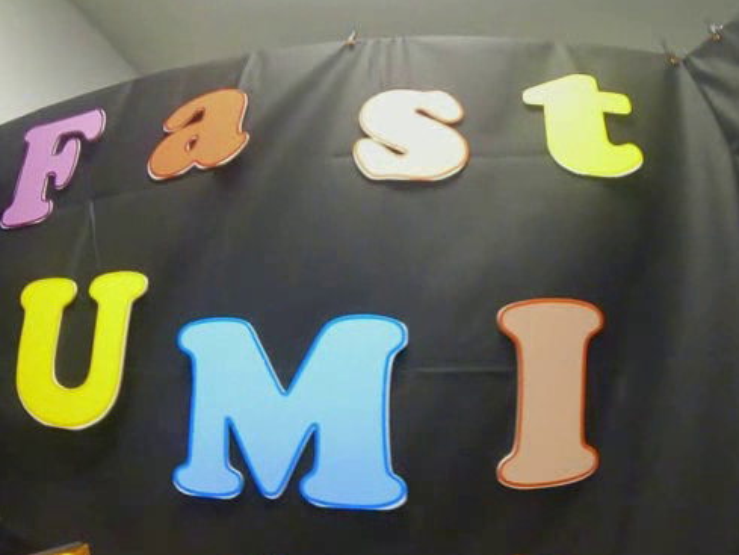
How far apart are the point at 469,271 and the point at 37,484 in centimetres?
85.7

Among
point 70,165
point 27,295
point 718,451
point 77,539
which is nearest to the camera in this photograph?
point 718,451

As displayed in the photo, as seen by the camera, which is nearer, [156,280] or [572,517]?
[572,517]

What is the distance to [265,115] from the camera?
862 mm

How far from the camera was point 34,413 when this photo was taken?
0.67 meters

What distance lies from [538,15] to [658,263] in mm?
981

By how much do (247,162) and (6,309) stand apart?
0.57 m

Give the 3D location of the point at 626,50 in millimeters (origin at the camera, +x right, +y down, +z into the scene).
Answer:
(545, -604, 845)

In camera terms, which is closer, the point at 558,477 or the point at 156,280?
the point at 558,477

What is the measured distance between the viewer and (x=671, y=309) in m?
0.62

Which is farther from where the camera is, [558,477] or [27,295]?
[27,295]

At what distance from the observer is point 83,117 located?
3.007ft

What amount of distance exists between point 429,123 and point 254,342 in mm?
515

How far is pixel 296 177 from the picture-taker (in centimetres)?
78.9

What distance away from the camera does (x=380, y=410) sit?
61.2cm

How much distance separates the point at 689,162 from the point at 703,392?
1.497 feet

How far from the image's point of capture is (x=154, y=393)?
0.67 m

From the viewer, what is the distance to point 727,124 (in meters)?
0.68

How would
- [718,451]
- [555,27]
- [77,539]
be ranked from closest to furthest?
[718,451]
[77,539]
[555,27]

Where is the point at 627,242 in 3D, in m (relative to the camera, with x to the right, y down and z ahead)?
(0.400, -0.077, 0.678)

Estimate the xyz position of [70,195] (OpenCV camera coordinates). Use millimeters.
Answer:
(-604, -218, 835)

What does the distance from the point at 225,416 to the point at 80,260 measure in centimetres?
44.4

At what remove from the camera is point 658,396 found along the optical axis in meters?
0.59
